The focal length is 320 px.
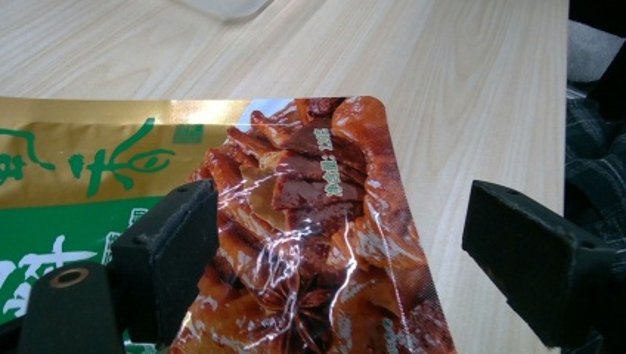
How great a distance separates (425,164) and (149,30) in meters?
0.183

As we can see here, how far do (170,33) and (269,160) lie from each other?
0.117 m

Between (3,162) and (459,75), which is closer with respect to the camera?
(3,162)

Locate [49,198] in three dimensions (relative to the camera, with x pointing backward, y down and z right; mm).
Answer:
(-129, 9, -107)

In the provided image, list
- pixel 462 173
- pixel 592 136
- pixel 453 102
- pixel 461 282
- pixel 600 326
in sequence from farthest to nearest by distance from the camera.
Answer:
pixel 592 136 > pixel 453 102 > pixel 462 173 > pixel 461 282 > pixel 600 326

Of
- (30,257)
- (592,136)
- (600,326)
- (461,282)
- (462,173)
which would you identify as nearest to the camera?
(600,326)

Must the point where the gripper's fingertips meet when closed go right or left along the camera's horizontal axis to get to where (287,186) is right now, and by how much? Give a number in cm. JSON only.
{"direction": "left", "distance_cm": 2.1}

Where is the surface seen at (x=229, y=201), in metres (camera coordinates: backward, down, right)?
(-0.134, 0.010, -0.035)

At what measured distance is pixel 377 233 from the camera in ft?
0.453

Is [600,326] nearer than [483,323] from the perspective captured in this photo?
Yes

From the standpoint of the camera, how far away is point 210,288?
0.381 feet

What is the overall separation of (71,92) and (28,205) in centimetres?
6.9

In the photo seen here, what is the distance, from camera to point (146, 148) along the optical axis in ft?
0.484

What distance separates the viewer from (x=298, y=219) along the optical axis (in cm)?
13.3

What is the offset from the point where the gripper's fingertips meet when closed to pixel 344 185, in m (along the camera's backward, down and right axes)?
(-0.033, -0.004, 0.005)

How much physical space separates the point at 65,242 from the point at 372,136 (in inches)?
5.56

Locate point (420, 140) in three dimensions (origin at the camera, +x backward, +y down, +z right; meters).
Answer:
(-0.177, -0.020, 0.059)

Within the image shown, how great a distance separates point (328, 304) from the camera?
0.381 ft

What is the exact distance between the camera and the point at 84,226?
12.3cm

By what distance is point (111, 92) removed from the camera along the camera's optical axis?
0.169 m

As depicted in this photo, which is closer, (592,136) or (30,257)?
(30,257)

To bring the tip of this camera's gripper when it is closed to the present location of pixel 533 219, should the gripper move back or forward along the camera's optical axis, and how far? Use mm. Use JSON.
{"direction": "back", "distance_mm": 50}

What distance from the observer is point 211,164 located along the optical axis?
0.471 feet

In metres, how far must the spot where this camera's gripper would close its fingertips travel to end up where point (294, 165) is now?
0.040

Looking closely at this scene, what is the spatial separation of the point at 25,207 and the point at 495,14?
0.322 m

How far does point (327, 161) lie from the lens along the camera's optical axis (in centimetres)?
15.2

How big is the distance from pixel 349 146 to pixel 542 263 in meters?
0.107
